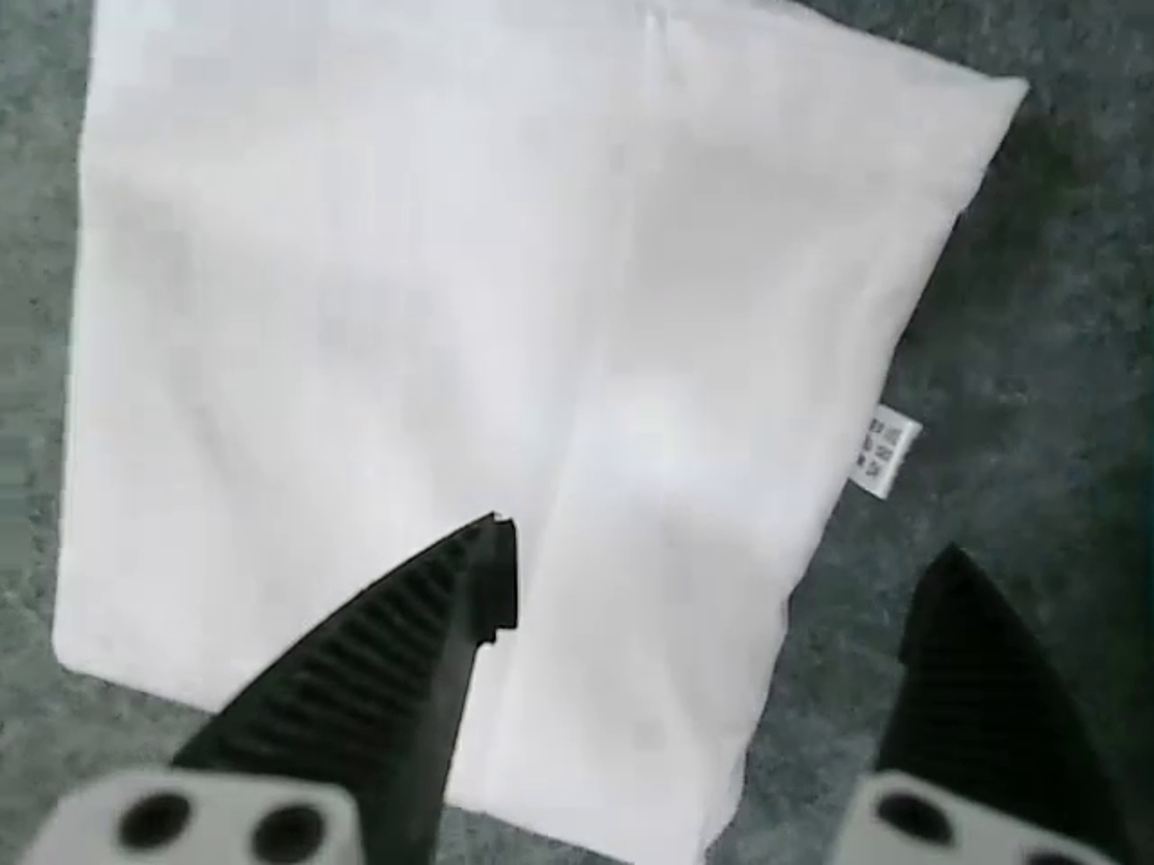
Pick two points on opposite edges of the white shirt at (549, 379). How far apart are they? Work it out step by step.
Real size ≈ 16.7 cm
Edge pixels: (80, 223), (846, 478)
Size in pixels = √((846 − 80)² + (478 − 223)²) = 807 px
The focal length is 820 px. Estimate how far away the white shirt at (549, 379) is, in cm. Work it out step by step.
Depth = focal length × real size ÷ size in pixels = 820 × 16.7 ÷ 807 = 17.0 cm
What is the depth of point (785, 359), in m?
0.16
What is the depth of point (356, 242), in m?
0.17
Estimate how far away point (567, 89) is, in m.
0.15
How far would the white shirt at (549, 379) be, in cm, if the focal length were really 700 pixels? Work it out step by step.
Depth = focal length × real size ÷ size in pixels = 700 × 16.7 ÷ 807 = 14.5 cm
